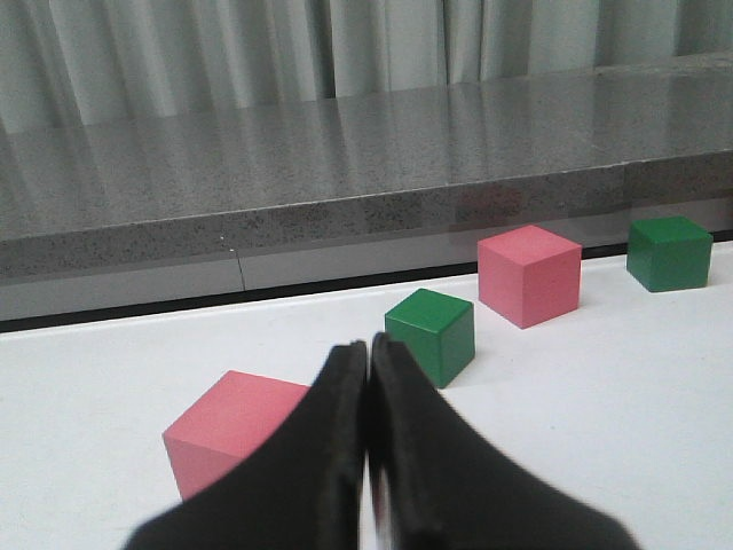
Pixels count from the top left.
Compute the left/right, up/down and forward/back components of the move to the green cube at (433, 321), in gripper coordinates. right 2.0 inches, down 4.5 inches, forward 10.3 inches
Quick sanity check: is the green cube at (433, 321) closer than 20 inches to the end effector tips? yes
